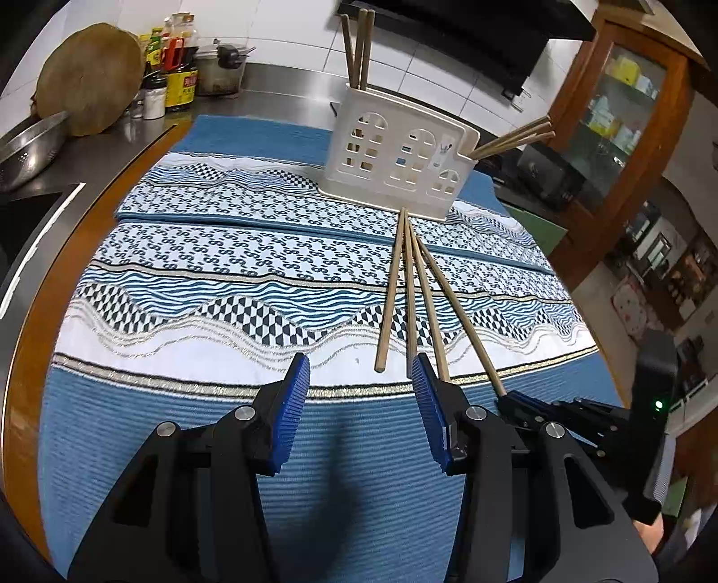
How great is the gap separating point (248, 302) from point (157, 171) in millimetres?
259

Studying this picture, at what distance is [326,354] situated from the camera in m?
0.198

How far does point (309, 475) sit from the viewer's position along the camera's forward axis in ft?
0.452

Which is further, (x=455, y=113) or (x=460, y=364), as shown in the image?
(x=455, y=113)

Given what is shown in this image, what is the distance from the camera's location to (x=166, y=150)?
0.341 metres

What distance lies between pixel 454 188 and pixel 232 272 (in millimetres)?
301

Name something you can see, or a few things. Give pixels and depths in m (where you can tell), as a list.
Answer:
- wooden cabinet (623, 111)
- steel colander (26, 148)
- white plastic utensil holder (399, 163): 0.313 m
- round wooden board (87, 76)

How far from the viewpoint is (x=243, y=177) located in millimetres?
310

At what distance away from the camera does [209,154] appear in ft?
1.093

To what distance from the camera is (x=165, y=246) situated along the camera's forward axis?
0.209m

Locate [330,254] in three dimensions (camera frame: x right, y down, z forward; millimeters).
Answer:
(-31, -35, 271)

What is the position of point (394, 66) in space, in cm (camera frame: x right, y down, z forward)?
(13.2, -91.1, 84.7)

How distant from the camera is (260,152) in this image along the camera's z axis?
0.374 meters

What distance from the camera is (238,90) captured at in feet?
2.322

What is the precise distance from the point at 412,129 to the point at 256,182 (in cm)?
20.1

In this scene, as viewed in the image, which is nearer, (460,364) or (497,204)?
(460,364)

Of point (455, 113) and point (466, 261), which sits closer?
point (466, 261)

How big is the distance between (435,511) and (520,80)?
59.06 inches
